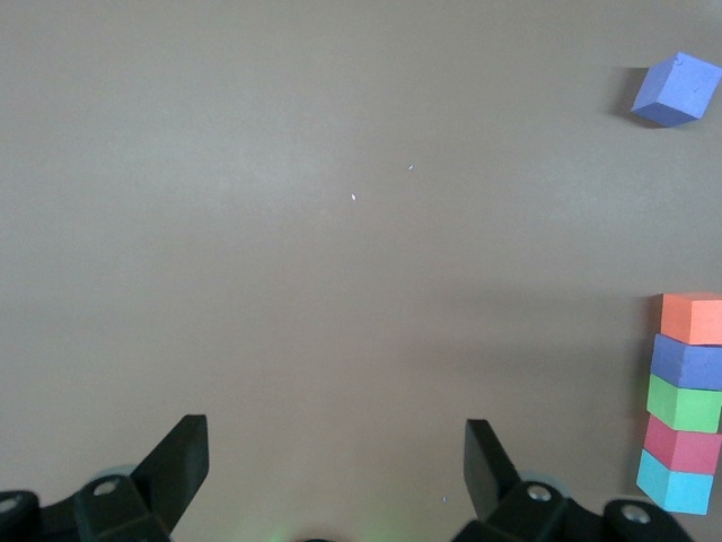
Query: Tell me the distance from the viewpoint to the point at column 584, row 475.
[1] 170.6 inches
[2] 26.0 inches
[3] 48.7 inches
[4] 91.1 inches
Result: 2
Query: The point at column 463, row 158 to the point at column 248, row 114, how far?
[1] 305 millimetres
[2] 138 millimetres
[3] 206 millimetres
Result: 1
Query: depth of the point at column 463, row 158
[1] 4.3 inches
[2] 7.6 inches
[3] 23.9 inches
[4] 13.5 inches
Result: 3
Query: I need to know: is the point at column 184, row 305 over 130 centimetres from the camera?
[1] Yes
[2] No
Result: 2
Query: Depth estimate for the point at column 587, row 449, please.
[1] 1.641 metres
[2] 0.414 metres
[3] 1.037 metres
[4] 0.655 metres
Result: 4
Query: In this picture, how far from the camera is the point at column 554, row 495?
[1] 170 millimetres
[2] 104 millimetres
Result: 2
